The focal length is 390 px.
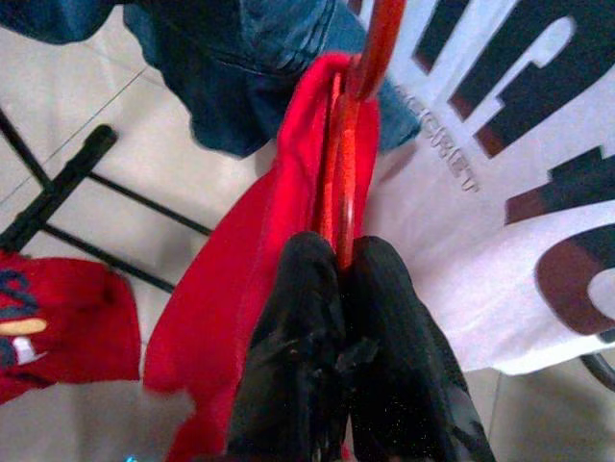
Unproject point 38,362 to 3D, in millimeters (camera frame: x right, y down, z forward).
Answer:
(-465, 243, 666)

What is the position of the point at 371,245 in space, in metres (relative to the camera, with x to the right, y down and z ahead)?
(0.014, 0.005, 0.081)

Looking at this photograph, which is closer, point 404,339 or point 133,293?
point 404,339

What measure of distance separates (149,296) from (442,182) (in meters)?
0.655

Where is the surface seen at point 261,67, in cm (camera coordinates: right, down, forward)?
(-3.2, -11.0, 27.4)

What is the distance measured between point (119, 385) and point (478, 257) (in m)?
0.679

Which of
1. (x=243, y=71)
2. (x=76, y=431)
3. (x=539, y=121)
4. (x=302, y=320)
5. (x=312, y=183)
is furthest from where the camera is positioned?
(x=76, y=431)

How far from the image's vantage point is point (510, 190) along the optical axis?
0.230 m

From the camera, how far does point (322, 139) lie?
0.435ft

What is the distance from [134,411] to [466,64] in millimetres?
731

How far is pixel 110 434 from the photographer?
2.132 ft

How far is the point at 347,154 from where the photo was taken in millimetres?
93

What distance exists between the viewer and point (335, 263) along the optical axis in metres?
0.080

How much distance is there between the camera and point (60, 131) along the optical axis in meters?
0.864

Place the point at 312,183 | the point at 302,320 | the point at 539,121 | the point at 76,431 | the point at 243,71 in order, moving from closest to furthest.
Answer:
1. the point at 302,320
2. the point at 312,183
3. the point at 539,121
4. the point at 243,71
5. the point at 76,431

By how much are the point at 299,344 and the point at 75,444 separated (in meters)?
0.771

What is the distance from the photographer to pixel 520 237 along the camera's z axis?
223mm

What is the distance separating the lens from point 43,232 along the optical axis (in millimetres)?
763

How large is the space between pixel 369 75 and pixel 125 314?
76.8 cm

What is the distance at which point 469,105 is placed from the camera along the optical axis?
0.248 m

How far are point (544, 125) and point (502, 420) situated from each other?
83.7 centimetres

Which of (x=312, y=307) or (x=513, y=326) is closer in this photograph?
(x=312, y=307)

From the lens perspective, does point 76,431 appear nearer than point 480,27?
No
